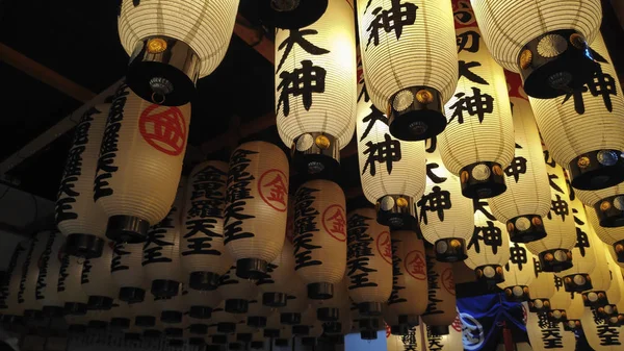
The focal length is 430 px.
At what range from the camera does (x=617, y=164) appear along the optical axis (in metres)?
2.26

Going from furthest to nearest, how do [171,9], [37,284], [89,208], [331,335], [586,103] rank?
1. [331,335]
2. [37,284]
3. [89,208]
4. [586,103]
5. [171,9]

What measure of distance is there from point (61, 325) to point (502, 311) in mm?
7794

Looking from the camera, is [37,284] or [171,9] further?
[37,284]

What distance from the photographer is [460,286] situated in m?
8.69

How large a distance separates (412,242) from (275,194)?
263cm

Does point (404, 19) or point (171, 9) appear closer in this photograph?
point (171, 9)

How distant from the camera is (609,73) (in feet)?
8.15

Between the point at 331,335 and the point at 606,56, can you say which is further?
the point at 331,335

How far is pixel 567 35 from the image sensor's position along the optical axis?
156 centimetres

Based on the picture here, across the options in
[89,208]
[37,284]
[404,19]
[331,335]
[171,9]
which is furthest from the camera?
[331,335]

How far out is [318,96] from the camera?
2.23 metres

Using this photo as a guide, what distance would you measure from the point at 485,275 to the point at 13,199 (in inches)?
263

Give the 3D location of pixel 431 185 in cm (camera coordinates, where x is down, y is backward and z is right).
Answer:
(8, -320, 88)

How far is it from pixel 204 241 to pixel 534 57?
2897 millimetres

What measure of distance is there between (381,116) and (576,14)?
132 centimetres

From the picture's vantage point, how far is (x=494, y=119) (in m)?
2.49

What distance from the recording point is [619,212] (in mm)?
2861

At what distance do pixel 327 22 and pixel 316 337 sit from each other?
19.6 ft

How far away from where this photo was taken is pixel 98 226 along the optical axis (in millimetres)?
3252

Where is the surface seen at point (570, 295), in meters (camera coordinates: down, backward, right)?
(1.44, -5.21, 3.10)

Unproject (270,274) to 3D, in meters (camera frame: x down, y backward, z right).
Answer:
(0.98, -4.31, -0.41)

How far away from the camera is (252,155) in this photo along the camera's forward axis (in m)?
3.82
